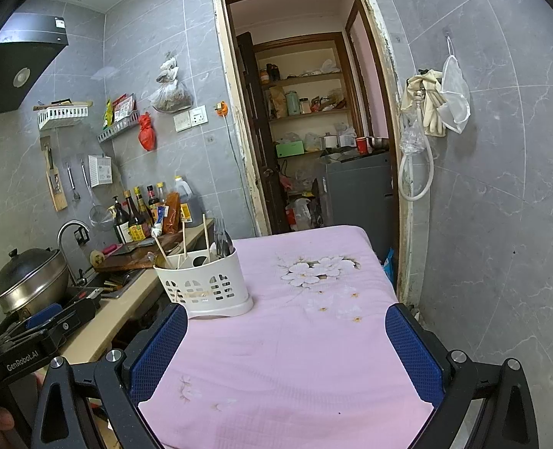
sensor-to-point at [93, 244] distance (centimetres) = 88.5
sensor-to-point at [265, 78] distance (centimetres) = 196.6
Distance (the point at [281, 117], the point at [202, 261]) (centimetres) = 198.3
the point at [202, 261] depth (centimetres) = 49.5
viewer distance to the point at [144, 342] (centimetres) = 7.3
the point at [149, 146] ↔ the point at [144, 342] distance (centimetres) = 116.1
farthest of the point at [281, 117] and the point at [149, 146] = point at [281, 117]
